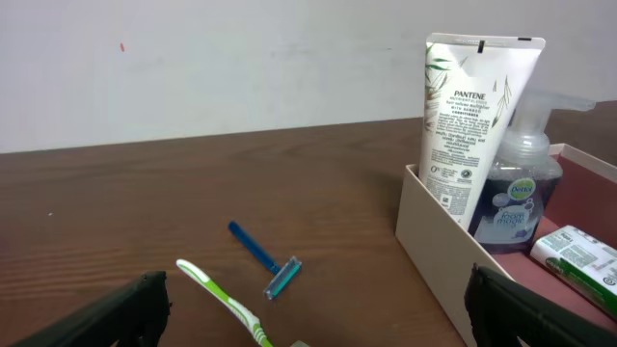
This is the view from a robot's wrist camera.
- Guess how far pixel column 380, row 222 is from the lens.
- 37.7 centimetres
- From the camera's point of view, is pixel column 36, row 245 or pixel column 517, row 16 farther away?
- Pixel column 517, row 16
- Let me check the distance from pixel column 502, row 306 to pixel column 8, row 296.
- 41.0 centimetres
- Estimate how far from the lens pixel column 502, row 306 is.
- 7.1 centimetres
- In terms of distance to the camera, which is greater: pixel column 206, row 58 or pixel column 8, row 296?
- Pixel column 206, row 58
